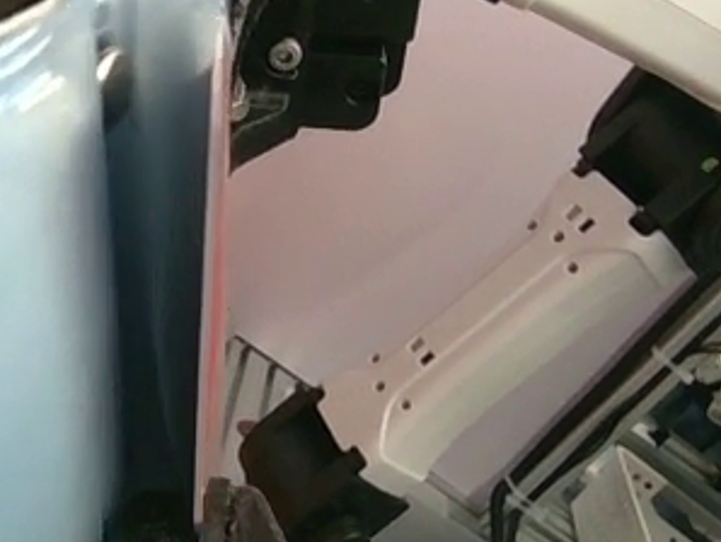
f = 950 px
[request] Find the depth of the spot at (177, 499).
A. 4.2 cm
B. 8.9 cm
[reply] B
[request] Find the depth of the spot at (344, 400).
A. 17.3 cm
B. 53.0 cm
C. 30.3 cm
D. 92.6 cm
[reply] B
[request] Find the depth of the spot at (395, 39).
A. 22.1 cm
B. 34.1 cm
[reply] A
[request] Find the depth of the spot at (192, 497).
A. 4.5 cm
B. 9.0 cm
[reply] B
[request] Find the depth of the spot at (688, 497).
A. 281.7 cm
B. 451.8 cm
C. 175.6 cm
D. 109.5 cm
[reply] D
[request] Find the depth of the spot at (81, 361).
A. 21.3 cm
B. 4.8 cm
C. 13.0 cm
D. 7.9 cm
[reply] D
